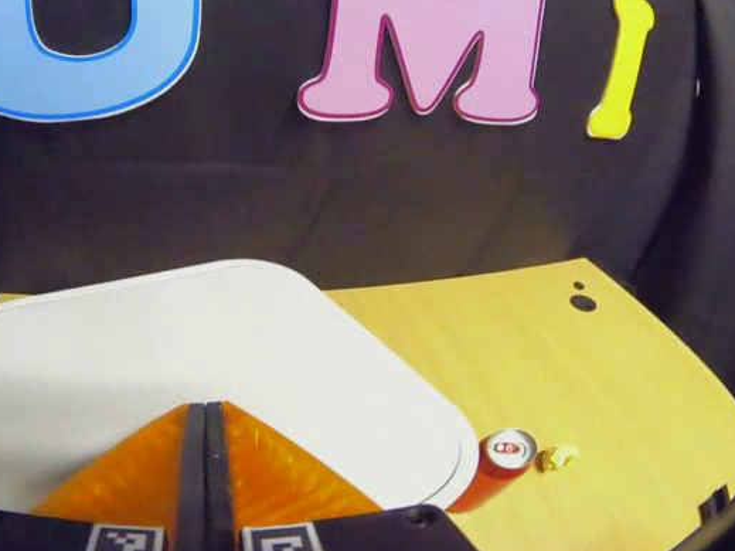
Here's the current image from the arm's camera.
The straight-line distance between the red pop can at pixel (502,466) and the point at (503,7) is 571 mm.
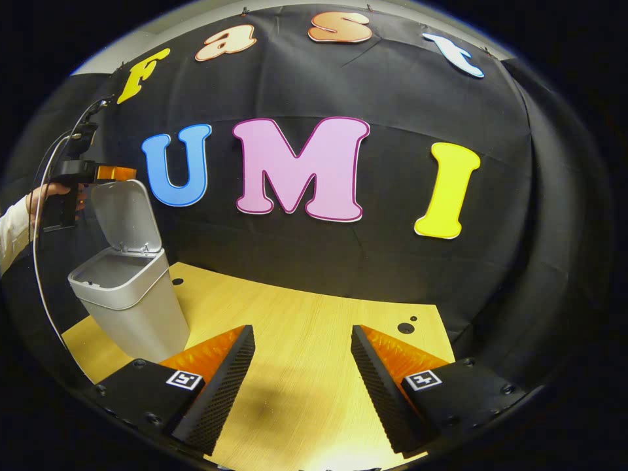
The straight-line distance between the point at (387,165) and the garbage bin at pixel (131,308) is 635 mm.
